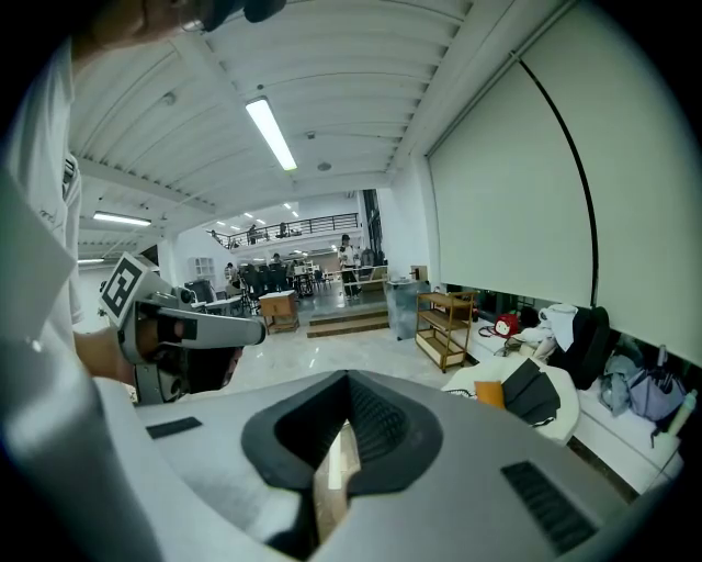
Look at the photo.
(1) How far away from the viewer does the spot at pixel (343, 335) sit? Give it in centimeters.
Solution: roughly 259.8cm
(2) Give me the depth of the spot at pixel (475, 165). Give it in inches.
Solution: roughly 45.4in
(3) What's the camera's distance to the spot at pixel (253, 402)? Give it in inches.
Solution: roughly 2.6in
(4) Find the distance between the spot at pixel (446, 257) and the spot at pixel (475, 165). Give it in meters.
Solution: roughly 1.104m
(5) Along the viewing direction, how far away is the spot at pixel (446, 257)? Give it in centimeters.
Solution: roughly 192.6cm
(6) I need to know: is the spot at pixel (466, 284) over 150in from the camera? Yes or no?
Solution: no
